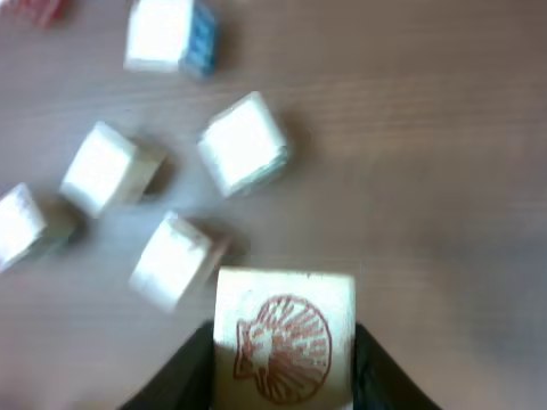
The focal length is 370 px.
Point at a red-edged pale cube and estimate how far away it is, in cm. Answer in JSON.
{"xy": [113, 166], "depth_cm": 19.2}
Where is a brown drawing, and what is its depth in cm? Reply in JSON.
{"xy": [283, 341], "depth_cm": 8.1}
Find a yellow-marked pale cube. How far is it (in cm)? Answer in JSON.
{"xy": [243, 144], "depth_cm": 17.5}
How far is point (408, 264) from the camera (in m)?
0.190
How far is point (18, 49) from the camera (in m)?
0.236
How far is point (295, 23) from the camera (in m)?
0.197
